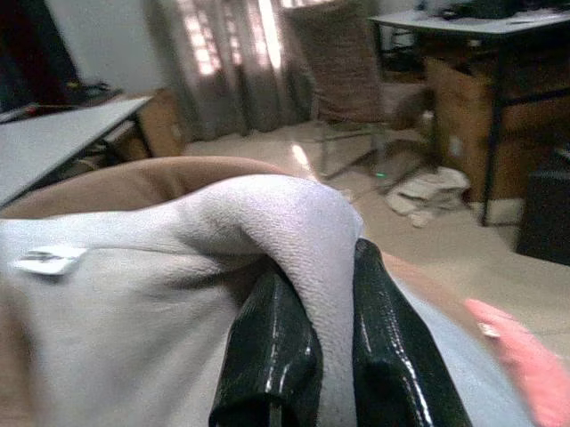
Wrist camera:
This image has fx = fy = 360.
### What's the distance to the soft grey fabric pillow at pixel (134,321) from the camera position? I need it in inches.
3.8

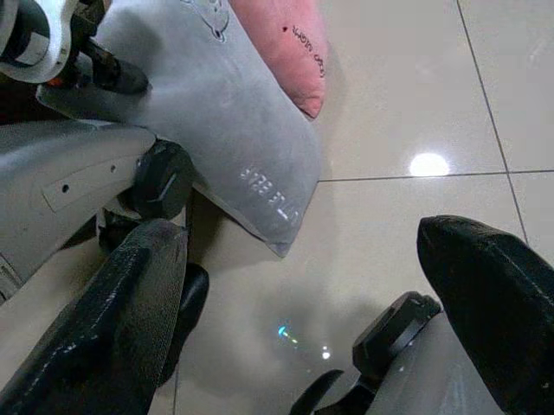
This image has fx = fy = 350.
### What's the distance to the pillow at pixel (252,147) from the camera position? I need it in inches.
17.7

